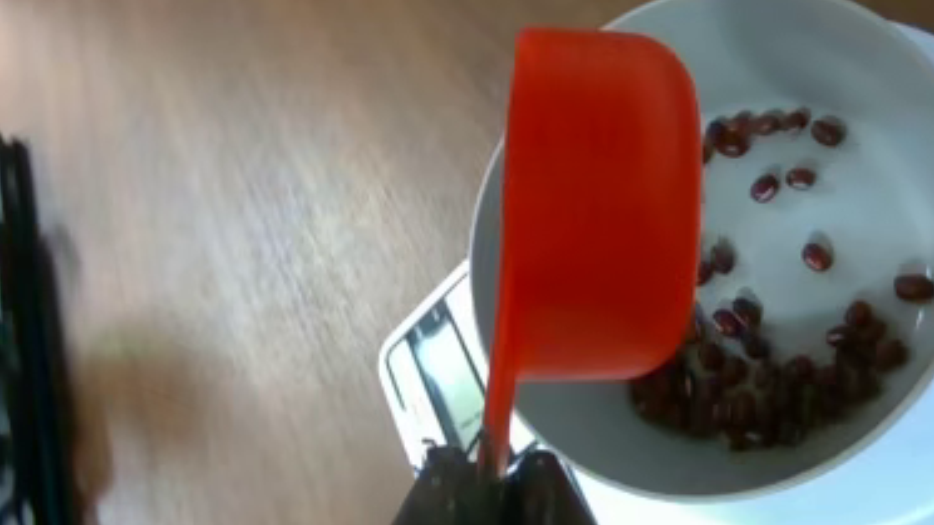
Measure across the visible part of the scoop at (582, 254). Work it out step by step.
Physical span ~ 2.5 cm
Endpoints: (504, 248), (694, 263)
Span in the image = sqrt((694 - 504)**2 + (263 - 248)**2) = 191 px
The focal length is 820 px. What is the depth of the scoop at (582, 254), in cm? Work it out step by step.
Distance = focal length * physical span / span in the image = 820 * 2.5 / 191 = 10.7 cm
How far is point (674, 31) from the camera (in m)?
0.21
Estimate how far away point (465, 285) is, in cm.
29.6
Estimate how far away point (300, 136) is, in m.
0.42
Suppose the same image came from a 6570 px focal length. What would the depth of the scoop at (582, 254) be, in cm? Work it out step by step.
Distance = focal length * physical span / span in the image = 6570 * 2.5 / 191 = 86.0 cm
